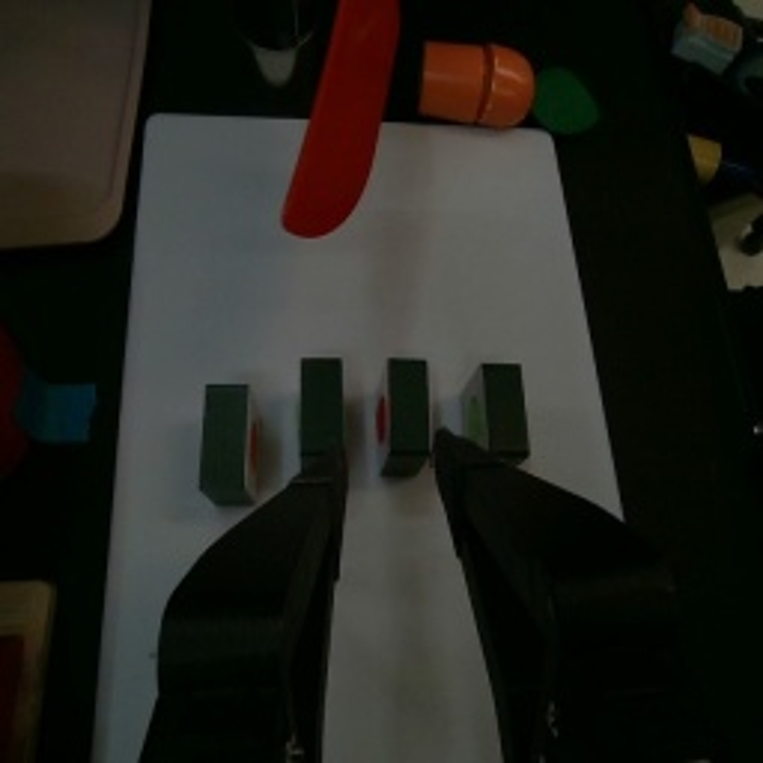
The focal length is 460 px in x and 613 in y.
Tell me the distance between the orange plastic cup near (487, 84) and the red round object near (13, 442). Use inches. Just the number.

11.7

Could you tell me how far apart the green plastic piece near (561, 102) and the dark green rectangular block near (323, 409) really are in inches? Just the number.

9.6

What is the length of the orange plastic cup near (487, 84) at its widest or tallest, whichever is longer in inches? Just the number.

2.8

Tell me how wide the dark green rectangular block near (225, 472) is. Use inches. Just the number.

0.8

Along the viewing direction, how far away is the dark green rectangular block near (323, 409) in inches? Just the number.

8.3

